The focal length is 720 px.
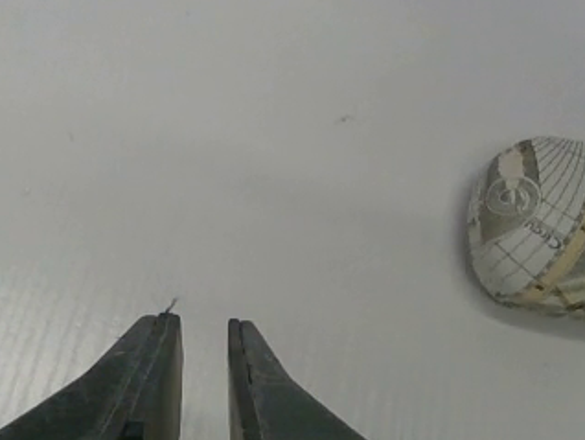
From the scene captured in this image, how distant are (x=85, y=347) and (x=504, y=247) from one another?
0.144 metres

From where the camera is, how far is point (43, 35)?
24.5 centimetres

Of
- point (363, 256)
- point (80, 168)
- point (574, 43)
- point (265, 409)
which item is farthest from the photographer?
point (574, 43)

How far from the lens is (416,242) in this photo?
26.3 centimetres

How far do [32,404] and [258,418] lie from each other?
141 mm

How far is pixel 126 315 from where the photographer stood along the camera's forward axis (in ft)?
0.732

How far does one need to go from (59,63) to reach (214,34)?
5.7 cm

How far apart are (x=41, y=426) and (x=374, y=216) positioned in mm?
189

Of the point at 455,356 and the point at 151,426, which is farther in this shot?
the point at 455,356

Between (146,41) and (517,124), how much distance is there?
0.148 m

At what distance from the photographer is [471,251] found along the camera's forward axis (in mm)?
262

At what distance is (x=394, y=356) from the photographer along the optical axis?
0.246 m

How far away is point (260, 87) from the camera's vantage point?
264mm

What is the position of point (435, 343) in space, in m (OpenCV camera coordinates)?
(0.049, 0.043, 0.252)

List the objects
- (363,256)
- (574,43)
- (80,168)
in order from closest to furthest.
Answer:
1. (80,168)
2. (363,256)
3. (574,43)

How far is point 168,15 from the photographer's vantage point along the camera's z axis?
0.862 ft

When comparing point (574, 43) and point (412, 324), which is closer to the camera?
point (412, 324)

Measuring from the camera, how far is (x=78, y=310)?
0.718 feet

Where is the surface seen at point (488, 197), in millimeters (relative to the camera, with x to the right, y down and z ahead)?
(68, -8, 262)

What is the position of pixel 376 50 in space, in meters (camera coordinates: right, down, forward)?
(0.032, -0.065, 0.285)

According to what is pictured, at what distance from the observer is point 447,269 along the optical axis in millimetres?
263

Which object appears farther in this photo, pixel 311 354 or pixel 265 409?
pixel 311 354

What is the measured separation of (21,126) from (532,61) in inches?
8.02
